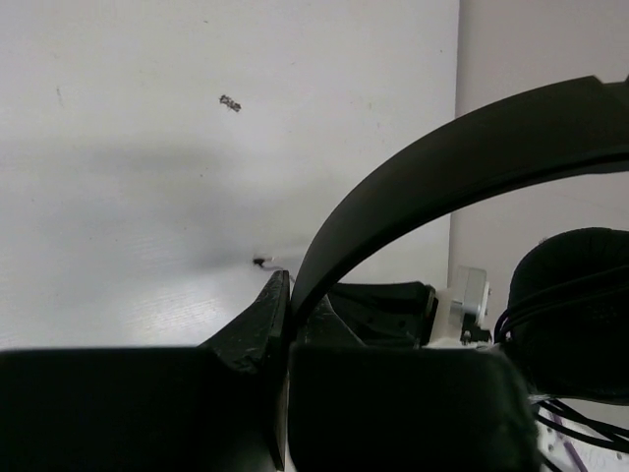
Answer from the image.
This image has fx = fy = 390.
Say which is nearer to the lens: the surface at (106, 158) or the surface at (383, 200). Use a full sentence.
Looking at the surface at (106, 158) and the surface at (383, 200), what sits nearer the lens is the surface at (383, 200).

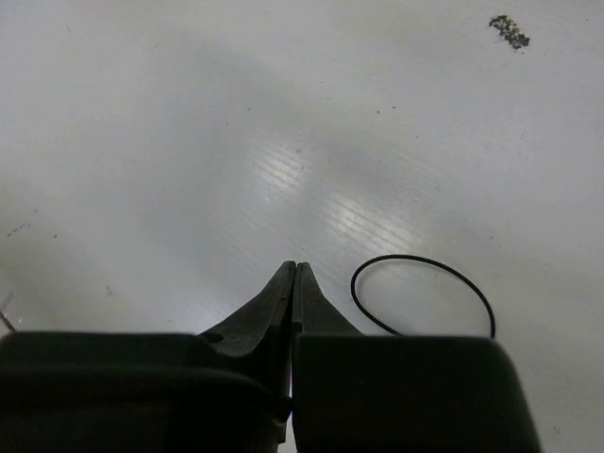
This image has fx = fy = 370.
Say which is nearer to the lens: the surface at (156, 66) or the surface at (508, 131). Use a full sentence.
Looking at the surface at (156, 66) and the surface at (508, 131), what sits nearer the lens is the surface at (508, 131).

